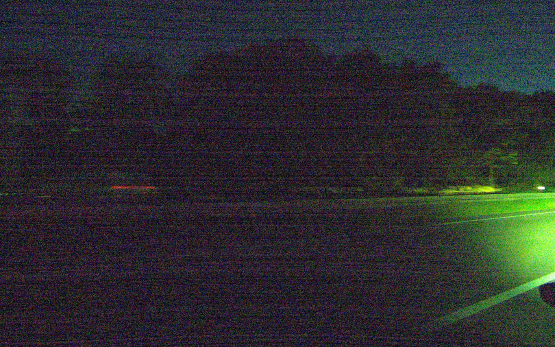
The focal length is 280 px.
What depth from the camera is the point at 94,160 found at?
1363 inches

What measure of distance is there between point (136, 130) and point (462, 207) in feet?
175

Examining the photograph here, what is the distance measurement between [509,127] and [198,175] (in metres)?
46.6

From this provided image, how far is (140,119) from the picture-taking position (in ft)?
199

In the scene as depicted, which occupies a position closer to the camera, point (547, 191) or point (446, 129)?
point (547, 191)

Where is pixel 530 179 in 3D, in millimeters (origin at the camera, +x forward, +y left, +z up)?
(55444, -48955, -678)

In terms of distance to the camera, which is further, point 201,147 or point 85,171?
point 201,147

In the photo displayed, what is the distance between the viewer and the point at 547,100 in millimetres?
58456

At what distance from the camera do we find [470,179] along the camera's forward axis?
4625cm

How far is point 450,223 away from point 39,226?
10.8 meters

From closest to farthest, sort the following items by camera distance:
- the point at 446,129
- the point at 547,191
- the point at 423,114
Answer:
the point at 547,191, the point at 423,114, the point at 446,129

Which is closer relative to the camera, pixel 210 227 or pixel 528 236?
pixel 210 227

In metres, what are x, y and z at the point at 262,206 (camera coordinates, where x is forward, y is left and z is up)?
(7.12, 0.43, -0.73)

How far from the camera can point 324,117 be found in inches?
1214

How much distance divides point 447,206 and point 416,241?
633cm

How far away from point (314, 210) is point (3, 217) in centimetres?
639

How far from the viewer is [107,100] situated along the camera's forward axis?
5253 centimetres

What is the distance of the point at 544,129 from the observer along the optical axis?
49548 mm

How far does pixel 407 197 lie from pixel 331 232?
4.16 metres

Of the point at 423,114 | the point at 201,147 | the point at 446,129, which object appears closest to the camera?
the point at 423,114

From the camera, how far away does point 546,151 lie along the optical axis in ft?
154

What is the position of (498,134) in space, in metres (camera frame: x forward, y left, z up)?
(46.17, -35.48, 6.38)

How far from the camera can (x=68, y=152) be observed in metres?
37.8
